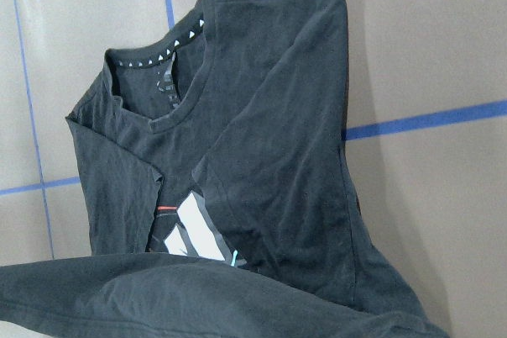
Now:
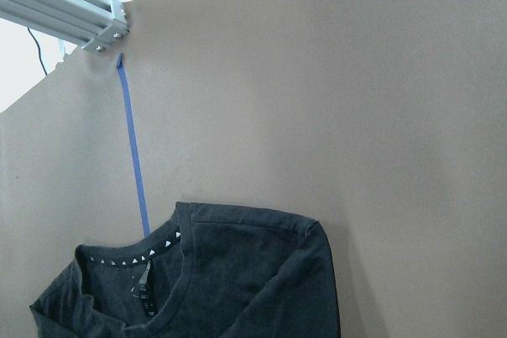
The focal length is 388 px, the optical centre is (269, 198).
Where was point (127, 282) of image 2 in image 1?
[153, 80]
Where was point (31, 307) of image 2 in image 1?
[66, 118]
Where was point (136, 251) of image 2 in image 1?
[162, 46]
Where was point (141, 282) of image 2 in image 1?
[166, 73]
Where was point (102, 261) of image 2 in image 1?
[130, 64]
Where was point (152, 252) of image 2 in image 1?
[176, 43]
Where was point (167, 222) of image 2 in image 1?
[191, 10]
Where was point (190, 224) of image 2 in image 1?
[213, 5]
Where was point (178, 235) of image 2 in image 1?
[201, 23]
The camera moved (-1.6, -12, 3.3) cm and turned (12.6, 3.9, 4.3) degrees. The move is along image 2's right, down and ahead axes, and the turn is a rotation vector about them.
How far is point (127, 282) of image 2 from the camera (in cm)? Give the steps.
Match in image 1: (153, 80)
Lens distortion: small
With the camera's turn undone = (153, 80) rotated by (-12.6, -3.9, -4.3) degrees = (123, 177)
Shift in y = 177 - 282 = -105 px
Pixels from centre = 177 - 198 = -21 px
Depth = (focal length × move down - pixels from centre × move ahead) / shift = (388 × (-12) - (-21) × 3.3) / (-105) = (-4656 - (-69.3)) / (-105) = -4586.7 / (-105) = 43.7 cm
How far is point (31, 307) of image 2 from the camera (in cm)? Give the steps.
Match in image 1: (66, 118)
Lens distortion: small
With the camera's turn undone = (66, 118) rotated by (-12.6, -3.9, -4.3) degrees = (32, 220)
Shift in y = 220 - 307 = -87 px
Pixels from centre = 220 - 198 = 22 px
Depth = (focal length × move down - pixels from centre × move ahead) / shift = (388 × (-12) - 22 × 3.3) / (-87) = (-4656 - 72.6) / (-87) = -4728.6 / (-87) = 54.4 cm
